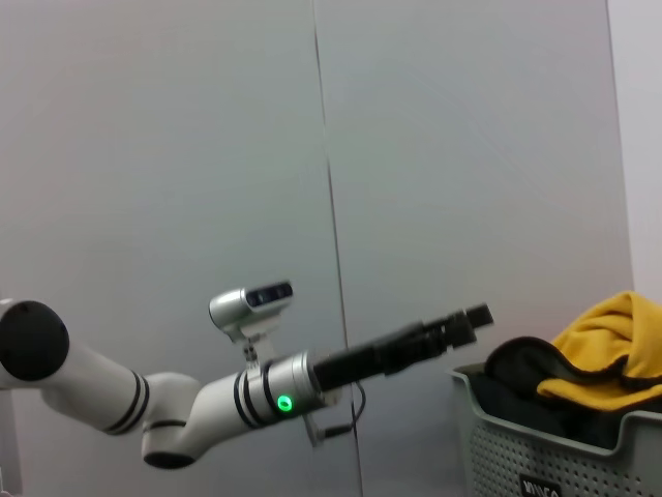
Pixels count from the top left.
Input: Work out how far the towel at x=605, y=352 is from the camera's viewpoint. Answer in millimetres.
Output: 644
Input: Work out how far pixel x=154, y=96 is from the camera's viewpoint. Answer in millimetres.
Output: 727
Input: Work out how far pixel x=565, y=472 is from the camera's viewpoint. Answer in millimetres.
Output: 518
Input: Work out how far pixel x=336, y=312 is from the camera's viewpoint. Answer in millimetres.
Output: 753
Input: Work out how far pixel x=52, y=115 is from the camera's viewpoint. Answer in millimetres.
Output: 704
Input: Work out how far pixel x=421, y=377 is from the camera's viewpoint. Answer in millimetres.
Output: 768
